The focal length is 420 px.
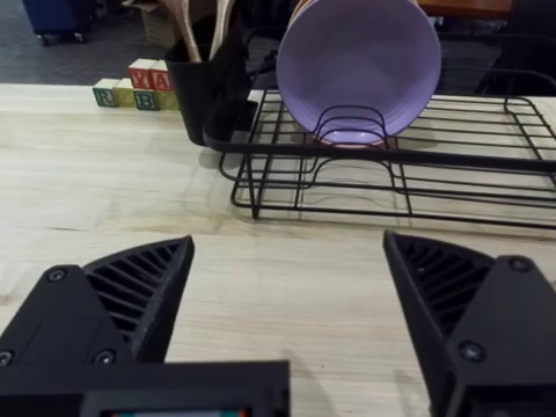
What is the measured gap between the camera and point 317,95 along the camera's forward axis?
0.499m

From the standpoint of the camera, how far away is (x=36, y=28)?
10.782 ft

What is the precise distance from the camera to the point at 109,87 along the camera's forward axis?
1.941 feet

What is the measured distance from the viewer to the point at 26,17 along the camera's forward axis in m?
3.937

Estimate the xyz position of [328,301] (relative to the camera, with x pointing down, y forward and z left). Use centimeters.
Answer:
(7.6, 34.7, -4.1)

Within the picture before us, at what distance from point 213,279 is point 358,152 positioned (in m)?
0.164

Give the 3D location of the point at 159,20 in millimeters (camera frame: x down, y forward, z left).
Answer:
(-1404, 3144, 884)

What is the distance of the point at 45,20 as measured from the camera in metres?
3.251

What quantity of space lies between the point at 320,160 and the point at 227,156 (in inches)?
4.36

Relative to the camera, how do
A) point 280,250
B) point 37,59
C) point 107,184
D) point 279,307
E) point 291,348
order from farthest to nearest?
point 37,59
point 107,184
point 280,250
point 279,307
point 291,348

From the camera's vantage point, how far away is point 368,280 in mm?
363

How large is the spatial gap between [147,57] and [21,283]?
123.40 inches

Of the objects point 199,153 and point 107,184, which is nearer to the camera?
point 107,184

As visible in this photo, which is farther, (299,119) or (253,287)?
(299,119)

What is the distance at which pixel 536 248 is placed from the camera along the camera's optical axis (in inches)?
15.28

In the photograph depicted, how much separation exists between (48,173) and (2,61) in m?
3.367

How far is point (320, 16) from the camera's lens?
1.425 feet

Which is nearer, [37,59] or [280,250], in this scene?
[280,250]

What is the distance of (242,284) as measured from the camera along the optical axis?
0.361m

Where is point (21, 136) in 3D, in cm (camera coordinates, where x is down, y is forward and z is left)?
(-9.4, 55.1, 33.2)

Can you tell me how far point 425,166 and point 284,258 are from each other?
0.217 metres

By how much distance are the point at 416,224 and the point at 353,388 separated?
183mm

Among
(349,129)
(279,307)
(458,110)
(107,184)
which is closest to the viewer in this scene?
(279,307)
